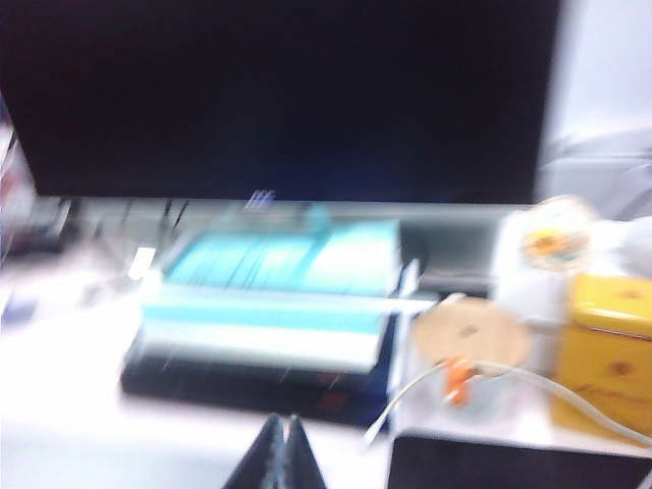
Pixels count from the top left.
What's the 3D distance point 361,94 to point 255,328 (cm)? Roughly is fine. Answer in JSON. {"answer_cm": 25}
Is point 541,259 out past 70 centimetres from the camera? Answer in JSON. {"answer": false}
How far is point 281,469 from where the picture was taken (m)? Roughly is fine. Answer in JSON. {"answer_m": 0.08}
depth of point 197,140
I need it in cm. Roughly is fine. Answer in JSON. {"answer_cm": 44}
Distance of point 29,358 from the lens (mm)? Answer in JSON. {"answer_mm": 585}
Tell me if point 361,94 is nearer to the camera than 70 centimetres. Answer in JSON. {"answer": true}
